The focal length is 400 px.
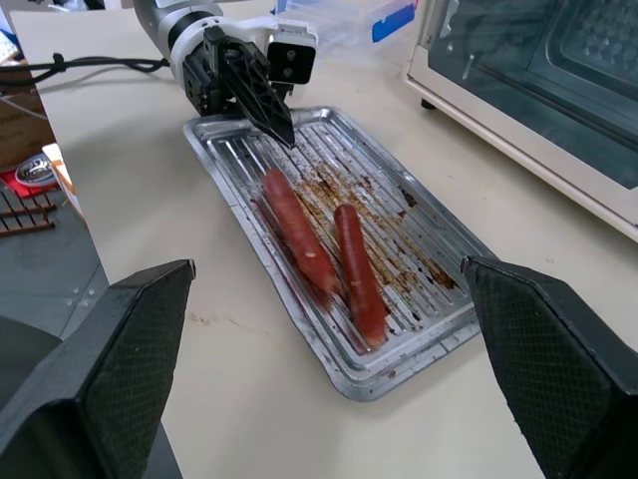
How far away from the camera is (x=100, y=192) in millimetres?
296

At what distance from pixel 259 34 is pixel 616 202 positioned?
305 mm

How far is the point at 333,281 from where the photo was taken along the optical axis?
23.3 cm

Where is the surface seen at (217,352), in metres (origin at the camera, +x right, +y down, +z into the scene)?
(-0.052, 0.063, 0.216)

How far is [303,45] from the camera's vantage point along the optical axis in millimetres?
318

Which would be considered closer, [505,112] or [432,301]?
[432,301]

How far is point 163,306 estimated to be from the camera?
82mm

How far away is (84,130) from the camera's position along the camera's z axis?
351mm

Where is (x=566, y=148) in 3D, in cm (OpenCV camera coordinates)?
(21.0, -7.5, 32.1)

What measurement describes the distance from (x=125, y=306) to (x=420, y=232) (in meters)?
0.243

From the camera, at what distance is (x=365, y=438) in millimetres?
185

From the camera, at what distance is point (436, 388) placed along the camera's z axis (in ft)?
0.663

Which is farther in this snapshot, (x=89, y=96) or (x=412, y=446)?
(x=89, y=96)

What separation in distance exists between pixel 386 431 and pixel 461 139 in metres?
0.318

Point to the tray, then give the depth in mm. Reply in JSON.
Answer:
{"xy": [419, 340], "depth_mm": 222}

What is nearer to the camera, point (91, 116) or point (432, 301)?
point (432, 301)

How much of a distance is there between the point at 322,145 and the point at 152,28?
0.177 m

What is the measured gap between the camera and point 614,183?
0.970 feet
